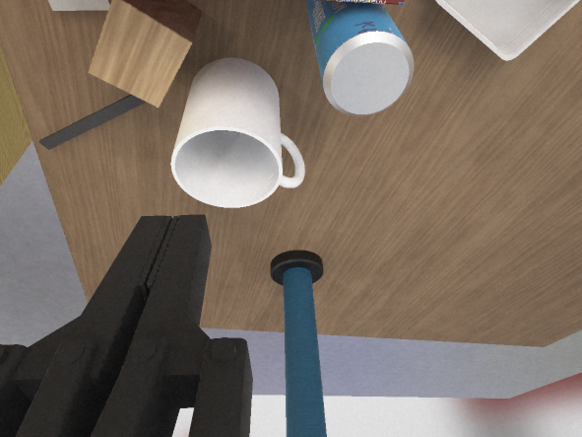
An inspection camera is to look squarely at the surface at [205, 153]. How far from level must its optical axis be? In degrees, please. around 0 degrees
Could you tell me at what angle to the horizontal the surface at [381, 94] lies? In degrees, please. around 0 degrees
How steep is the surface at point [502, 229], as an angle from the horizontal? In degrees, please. around 0 degrees
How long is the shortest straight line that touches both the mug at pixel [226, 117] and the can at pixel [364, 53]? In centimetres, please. around 6.2 centimeters
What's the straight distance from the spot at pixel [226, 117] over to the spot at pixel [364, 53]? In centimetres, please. around 11.4 centimeters
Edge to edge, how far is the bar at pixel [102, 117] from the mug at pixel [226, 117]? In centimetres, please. around 3.0 centimeters
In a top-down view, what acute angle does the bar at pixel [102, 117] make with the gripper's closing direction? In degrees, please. around 24 degrees
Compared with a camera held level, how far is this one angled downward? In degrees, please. around 39 degrees
